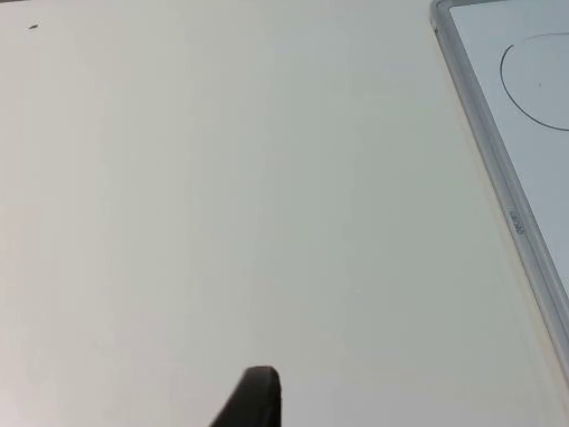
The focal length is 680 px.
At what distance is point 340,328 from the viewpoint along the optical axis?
17.56 inches

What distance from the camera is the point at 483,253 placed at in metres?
0.477

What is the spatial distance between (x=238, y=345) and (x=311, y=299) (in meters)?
0.058

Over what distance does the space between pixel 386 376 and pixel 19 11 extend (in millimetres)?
560

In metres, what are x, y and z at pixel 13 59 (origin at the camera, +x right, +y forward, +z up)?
(-0.260, 0.680, 0.148)

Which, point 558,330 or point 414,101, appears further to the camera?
point 414,101

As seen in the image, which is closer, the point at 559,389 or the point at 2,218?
the point at 559,389

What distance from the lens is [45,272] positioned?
1.640ft

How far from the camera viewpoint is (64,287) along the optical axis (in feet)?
1.604

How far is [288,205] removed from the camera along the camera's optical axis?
0.523 meters

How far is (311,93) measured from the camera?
0.611m

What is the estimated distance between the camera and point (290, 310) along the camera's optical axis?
0.459 meters

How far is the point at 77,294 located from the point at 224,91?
0.235m

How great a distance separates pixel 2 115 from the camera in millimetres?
624

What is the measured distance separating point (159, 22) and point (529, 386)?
1.644 feet

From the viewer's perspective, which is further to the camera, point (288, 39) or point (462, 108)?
point (288, 39)

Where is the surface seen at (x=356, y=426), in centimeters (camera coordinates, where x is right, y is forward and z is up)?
(4.2, 40.1, -12.5)
